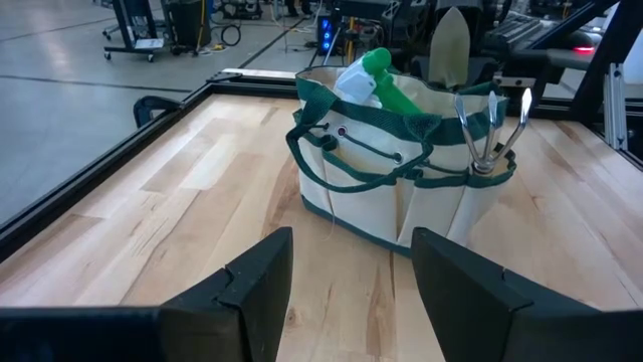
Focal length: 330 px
Depth aside, aligning with the fork seen at column 490, row 127 needs a move of 10 centimeters to the right and 2 centimeters up.
Depth-wise, along the approach, the fork seen at column 490, row 127 lies in front of the fingers by 12 centimeters.
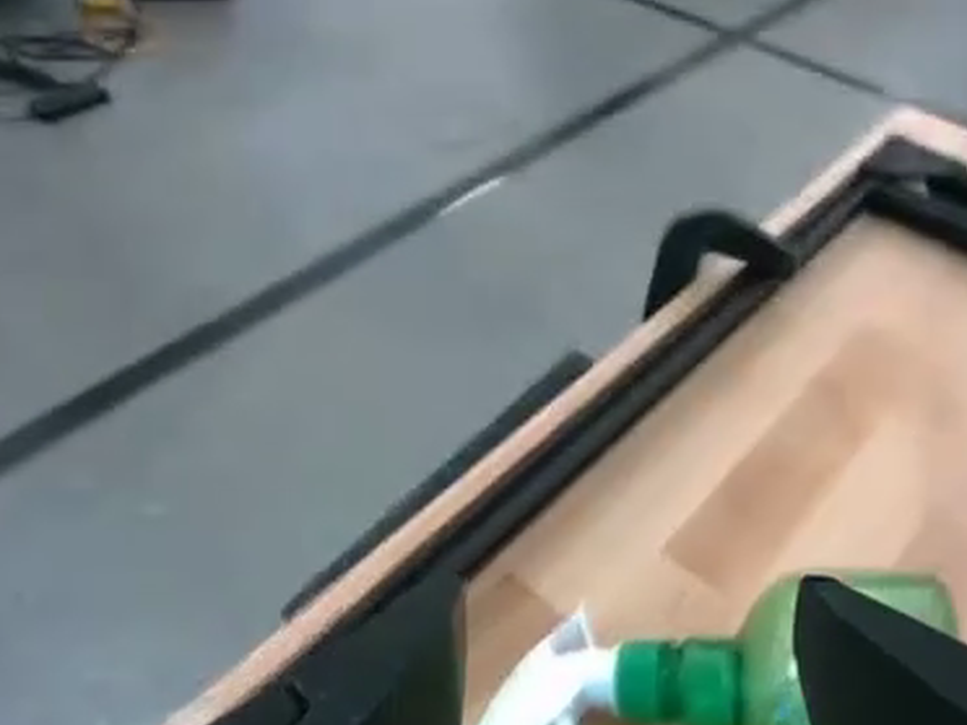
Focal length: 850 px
Depth aside, aligning with the bottle seen at column 760, row 692 needs a move of 6 centimeters to the right and 11 centimeters down.
Depth-wise, along the approach, the bottle seen at column 760, row 692 lies in front of the fingers by 14 centimeters.
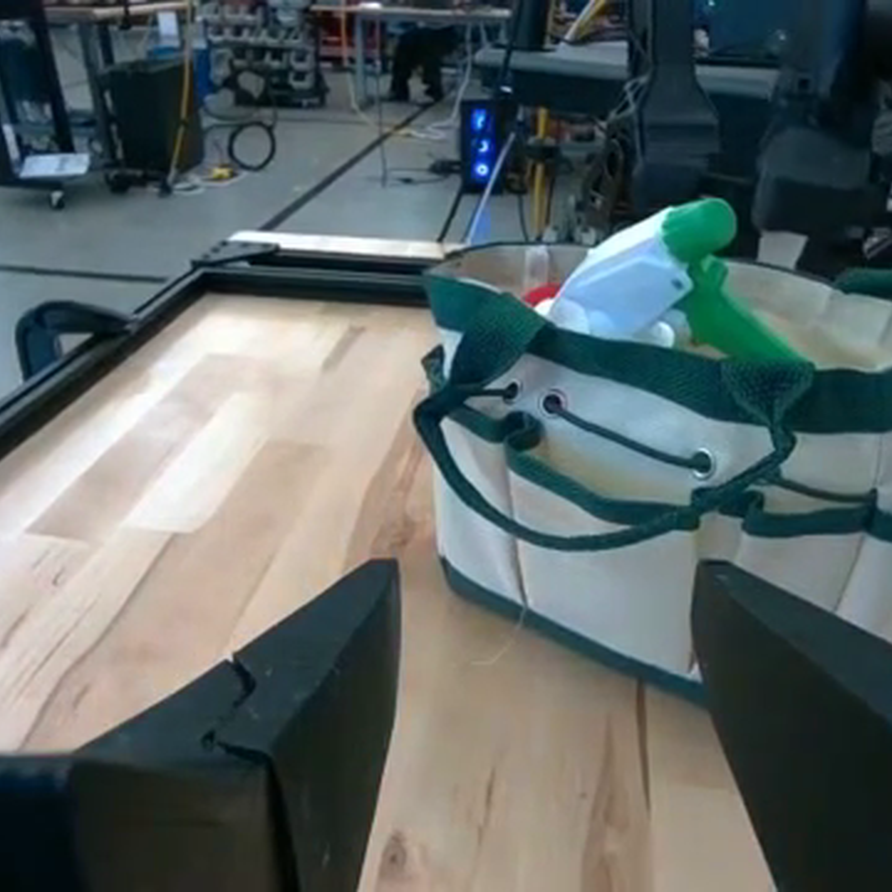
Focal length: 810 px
Depth aside, aligning with the green spray bottle seen at column 672, row 273 needs a move of 5 centimeters to the right and 2 centimeters up.
Depth-wise, along the approach, the green spray bottle seen at column 672, row 273 lies in front of the fingers by 15 centimeters.
